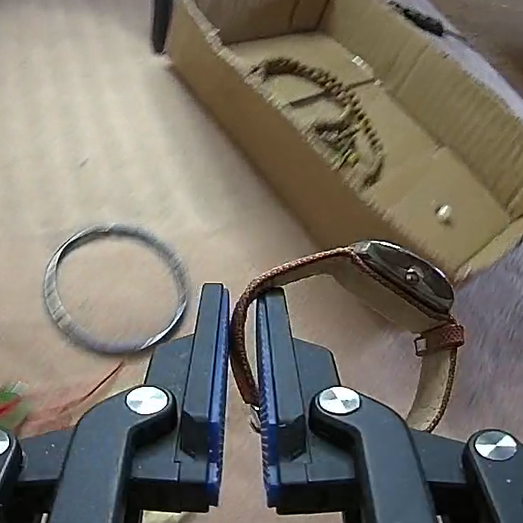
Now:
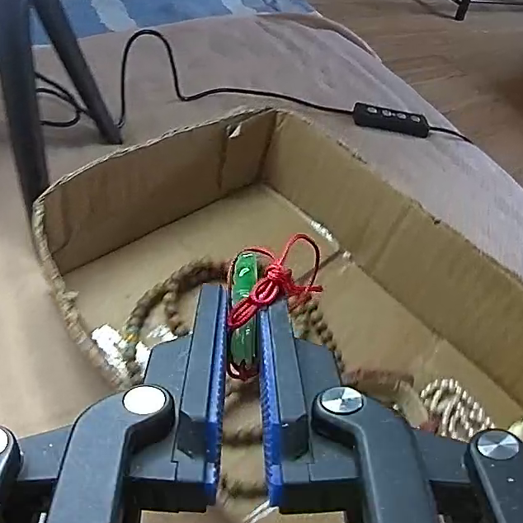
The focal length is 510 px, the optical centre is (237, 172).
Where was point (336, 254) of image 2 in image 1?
[371, 80]
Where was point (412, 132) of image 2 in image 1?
[431, 29]
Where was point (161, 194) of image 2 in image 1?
[254, 13]
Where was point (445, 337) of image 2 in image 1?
[446, 145]
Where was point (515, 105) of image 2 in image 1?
[522, 71]
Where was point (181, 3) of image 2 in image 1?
out of view
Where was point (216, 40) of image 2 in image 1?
out of view
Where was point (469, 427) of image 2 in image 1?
[462, 200]
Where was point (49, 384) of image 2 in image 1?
[167, 116]
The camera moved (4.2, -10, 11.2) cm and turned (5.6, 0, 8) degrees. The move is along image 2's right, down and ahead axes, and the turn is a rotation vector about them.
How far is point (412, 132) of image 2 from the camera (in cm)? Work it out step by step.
In image 1: (431, 29)
Lens distortion: too large to triangulate
Depth by eye: about 42.4 cm
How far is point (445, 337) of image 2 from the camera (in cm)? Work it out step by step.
In image 1: (446, 145)
Lens distortion: too large to triangulate
Depth by eye: about 26.2 cm
